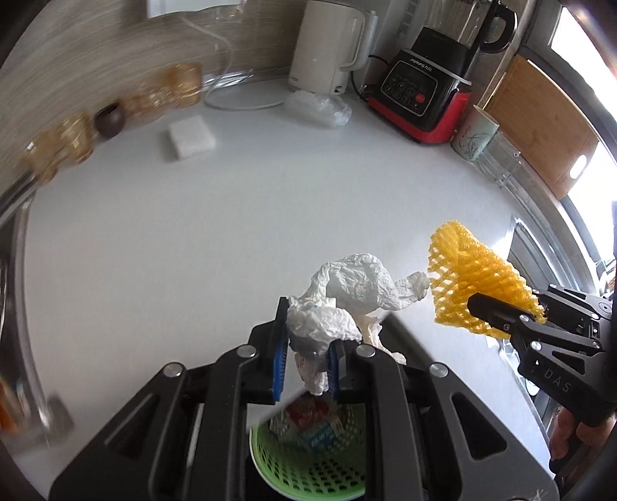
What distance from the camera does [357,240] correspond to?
289 mm

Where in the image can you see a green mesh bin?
[309,463]

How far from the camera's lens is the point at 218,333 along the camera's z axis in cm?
20.8

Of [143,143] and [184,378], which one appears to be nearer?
[184,378]

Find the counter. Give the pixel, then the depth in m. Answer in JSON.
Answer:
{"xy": [193, 239], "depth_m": 0.252}

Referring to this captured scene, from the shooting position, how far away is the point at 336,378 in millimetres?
70

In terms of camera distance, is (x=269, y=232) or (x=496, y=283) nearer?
(x=496, y=283)

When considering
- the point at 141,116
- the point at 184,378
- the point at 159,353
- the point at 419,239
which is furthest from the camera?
the point at 141,116

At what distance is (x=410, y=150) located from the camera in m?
0.429

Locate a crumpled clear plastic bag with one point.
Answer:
(318,108)

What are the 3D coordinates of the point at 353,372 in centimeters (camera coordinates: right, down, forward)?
(1.7, 4.1, 7.2)

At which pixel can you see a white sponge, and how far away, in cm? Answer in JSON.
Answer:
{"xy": [191, 137], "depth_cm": 31.4}

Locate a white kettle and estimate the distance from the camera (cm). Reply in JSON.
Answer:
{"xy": [328, 50], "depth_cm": 37.4}

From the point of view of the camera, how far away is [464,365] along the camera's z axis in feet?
0.741

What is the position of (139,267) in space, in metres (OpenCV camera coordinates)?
(-0.187, 0.018, 0.223)

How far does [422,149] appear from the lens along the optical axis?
447mm

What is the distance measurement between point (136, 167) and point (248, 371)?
1.235ft

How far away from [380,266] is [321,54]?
19.99 inches

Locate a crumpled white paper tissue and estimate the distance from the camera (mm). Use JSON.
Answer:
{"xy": [347, 293], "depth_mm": 119}

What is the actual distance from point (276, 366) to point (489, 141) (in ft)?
2.168

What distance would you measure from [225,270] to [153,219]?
12.3cm

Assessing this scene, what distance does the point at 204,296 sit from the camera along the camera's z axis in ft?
0.735

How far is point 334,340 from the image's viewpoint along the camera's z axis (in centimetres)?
8.7
